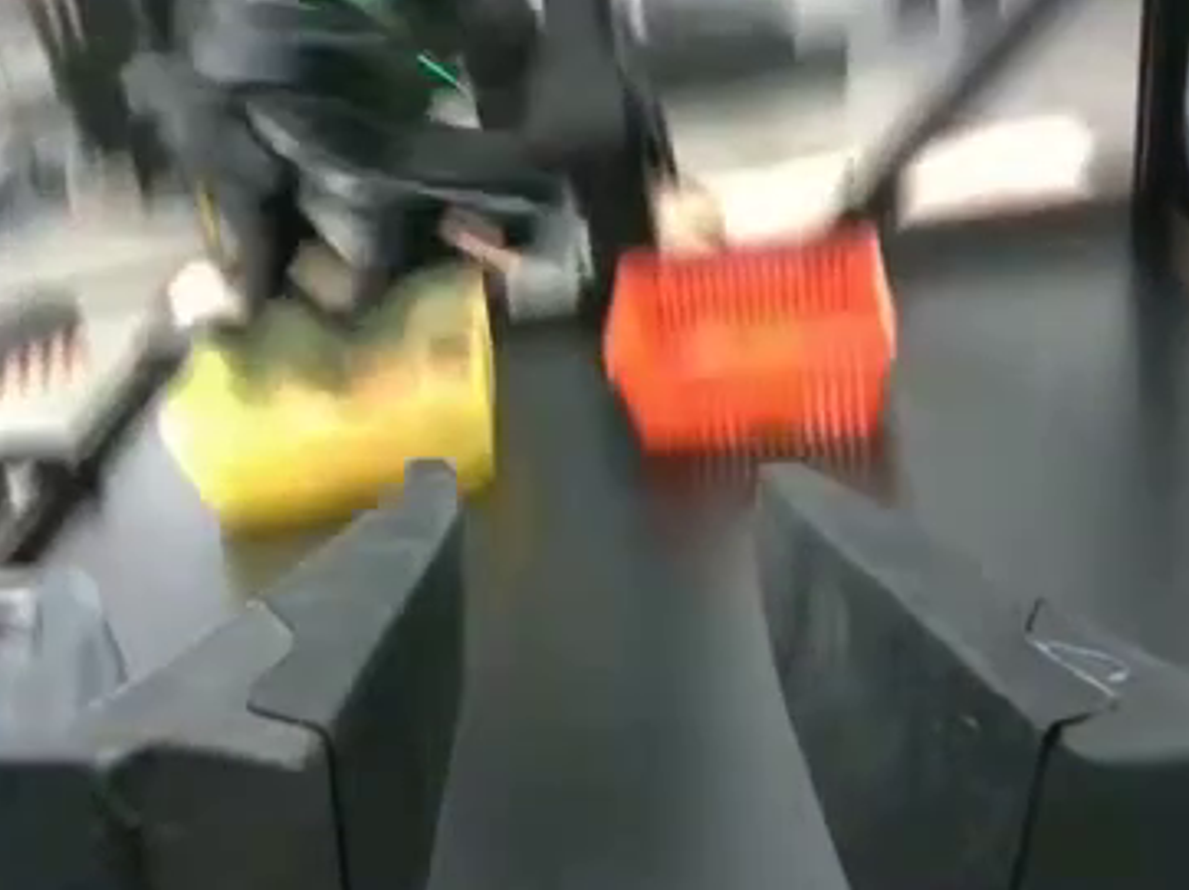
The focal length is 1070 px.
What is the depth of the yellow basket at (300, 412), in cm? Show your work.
Physical size ~ 18.5 cm
Edges: (168, 445), (489, 373)
Size in the image = sqrt((489 - 168)**2 + (445 - 373)**2) = 329 px
Distance from the camera = focal length * physical size / size in the image = 1070 * 18.5 / 329 = 60.2 cm
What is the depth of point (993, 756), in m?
0.06
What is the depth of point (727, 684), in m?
0.44
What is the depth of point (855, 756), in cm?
8.0
